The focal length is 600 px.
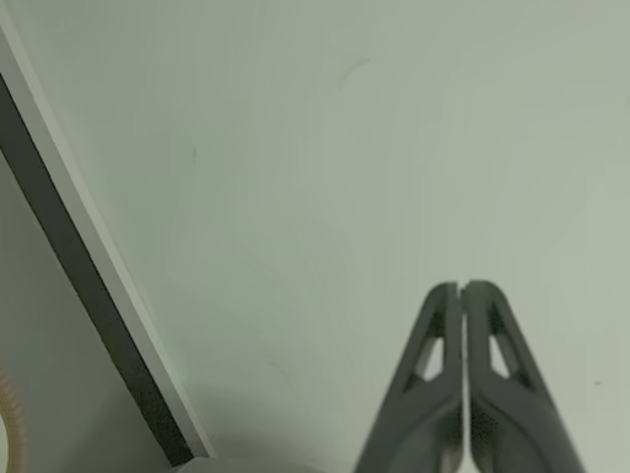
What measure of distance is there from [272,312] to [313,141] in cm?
22.7

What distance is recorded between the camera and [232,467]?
0.750 m

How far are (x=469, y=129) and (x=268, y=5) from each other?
0.668 ft

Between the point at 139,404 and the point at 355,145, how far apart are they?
494mm

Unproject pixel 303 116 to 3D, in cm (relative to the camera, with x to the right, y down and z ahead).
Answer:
(-0.8, -11.2, 57.8)

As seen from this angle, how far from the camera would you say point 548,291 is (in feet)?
2.008

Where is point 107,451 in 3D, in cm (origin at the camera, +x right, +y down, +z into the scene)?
(-25.1, 26.6, 79.9)

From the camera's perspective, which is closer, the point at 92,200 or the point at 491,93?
the point at 491,93

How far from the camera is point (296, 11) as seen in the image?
52.8 centimetres

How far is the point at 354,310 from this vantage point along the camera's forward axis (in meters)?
0.689

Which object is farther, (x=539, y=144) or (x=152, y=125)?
(x=152, y=125)

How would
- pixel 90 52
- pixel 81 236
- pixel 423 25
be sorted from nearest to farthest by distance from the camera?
pixel 423 25 → pixel 90 52 → pixel 81 236

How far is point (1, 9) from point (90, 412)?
44.9 centimetres

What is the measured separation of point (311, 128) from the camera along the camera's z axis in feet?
1.912

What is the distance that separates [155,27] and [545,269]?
1.432 feet

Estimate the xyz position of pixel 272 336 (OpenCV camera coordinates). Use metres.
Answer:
(-0.048, 0.119, 0.740)

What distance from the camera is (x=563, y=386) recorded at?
67.4cm

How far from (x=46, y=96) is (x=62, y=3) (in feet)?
0.316

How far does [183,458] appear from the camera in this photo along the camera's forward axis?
0.900 m

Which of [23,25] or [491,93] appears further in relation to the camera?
[23,25]

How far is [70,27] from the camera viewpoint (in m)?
0.592

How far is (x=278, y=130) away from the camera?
23.35 inches

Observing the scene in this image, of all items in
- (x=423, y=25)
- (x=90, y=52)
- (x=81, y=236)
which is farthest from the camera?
(x=81, y=236)
